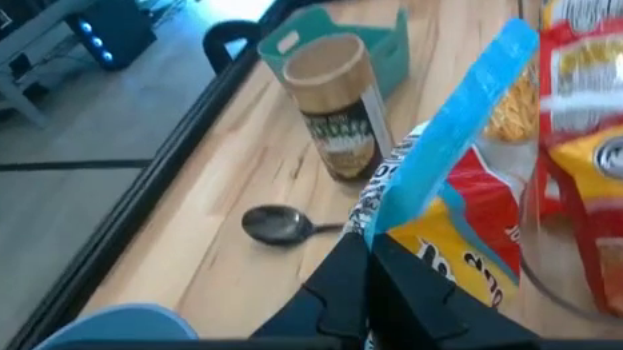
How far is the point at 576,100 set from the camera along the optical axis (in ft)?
0.796

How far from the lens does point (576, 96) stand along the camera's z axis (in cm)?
24.4

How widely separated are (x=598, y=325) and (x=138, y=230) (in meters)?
0.380

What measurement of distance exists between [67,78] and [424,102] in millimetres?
4236

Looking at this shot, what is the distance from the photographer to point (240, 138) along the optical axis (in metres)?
0.477

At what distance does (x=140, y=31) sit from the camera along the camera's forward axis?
3.643m

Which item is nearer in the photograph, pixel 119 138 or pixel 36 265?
pixel 36 265

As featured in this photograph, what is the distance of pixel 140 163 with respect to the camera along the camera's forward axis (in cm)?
234.8

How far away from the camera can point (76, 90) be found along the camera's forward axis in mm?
3606

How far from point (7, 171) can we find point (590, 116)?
3441 millimetres

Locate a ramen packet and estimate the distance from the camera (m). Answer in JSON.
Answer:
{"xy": [460, 160], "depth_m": 0.128}

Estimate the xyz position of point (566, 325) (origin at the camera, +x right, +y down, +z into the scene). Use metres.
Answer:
(0.138, 0.081, 0.225)

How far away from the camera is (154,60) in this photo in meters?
3.415

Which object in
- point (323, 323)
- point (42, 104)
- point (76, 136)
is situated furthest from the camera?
point (42, 104)

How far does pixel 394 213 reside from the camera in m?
0.108

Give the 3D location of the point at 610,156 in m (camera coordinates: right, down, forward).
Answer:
(0.142, -0.009, 0.198)

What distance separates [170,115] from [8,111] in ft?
6.647

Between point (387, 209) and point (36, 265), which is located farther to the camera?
point (36, 265)
